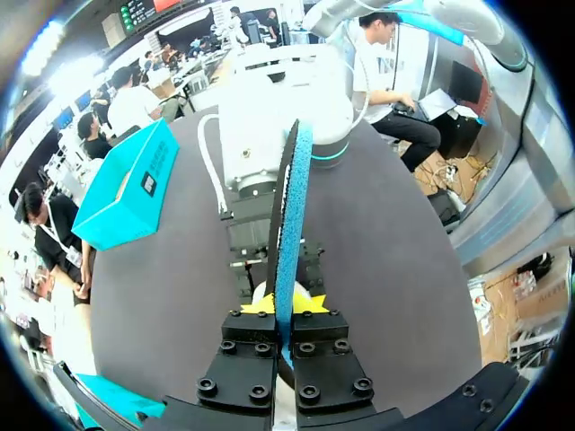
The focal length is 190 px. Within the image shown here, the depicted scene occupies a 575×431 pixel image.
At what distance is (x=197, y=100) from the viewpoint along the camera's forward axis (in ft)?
5.811

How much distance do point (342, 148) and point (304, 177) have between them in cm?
27.1

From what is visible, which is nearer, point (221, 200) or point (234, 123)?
point (234, 123)

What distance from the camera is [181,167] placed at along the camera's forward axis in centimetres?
51.2

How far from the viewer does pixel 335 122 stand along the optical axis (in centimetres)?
23.0

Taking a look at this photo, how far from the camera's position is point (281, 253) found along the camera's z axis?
3.12 inches

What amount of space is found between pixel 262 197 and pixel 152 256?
33.7cm

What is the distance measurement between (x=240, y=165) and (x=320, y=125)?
12.2 cm

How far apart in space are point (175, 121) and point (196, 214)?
0.682m

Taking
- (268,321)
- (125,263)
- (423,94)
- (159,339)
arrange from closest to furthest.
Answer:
(268,321), (159,339), (125,263), (423,94)

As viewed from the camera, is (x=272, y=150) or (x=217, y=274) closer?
(x=272, y=150)

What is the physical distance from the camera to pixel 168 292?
0.314 meters

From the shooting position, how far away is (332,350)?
0.213 ft

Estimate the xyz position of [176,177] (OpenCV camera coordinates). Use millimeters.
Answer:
(-327, -127, 491)

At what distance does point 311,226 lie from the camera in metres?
0.352

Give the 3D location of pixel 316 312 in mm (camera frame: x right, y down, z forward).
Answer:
(15, 46, 86)

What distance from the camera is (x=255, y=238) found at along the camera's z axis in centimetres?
17.9

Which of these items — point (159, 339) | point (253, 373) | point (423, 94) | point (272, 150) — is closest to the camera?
point (253, 373)

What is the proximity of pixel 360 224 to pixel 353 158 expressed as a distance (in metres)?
0.185

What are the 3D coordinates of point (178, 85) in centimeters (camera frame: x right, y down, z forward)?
(-111.2, -138.6, 136.2)

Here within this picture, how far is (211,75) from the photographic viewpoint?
2185 mm

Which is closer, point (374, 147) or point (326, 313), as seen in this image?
point (326, 313)

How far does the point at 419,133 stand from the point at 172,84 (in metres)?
2.043
